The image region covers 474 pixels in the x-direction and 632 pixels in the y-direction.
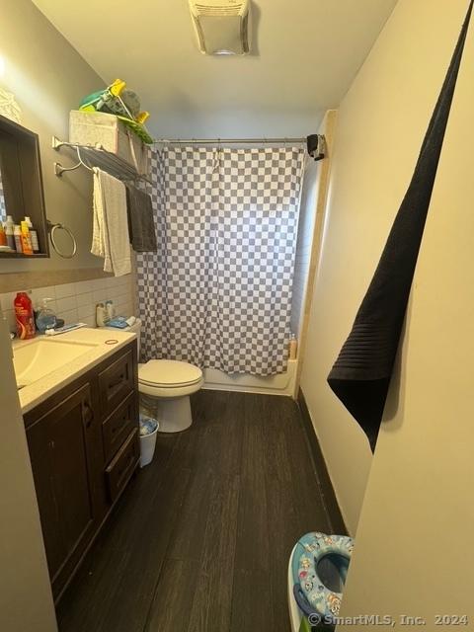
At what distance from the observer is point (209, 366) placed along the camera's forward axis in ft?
7.70

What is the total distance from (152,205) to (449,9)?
5.89ft

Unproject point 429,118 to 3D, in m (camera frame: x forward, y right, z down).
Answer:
(0.75, 0.58, -0.60)

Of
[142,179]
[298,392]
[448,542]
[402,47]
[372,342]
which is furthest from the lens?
[298,392]

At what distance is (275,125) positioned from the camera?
6.39 ft

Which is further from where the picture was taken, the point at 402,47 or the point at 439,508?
the point at 402,47

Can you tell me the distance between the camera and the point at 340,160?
1568 mm

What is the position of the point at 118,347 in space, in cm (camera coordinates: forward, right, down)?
(111, -52, 14)

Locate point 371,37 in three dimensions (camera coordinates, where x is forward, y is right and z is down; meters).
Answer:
(1.17, 0.63, -1.30)

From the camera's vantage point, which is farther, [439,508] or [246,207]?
[246,207]

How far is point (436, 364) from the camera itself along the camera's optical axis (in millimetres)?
397

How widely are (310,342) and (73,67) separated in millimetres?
2203

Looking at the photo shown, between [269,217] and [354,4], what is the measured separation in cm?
110

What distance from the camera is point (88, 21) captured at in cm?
114

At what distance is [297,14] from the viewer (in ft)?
3.51

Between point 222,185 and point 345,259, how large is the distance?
1.17 meters

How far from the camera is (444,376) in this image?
0.38 metres

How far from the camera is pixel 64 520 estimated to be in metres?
0.85

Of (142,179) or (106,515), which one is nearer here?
(106,515)

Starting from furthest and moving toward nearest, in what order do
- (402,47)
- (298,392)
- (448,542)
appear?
(298,392) → (402,47) → (448,542)

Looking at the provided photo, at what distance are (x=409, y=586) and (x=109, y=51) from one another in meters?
2.25

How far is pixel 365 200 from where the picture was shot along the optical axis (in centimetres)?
115

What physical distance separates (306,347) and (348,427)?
3.18ft
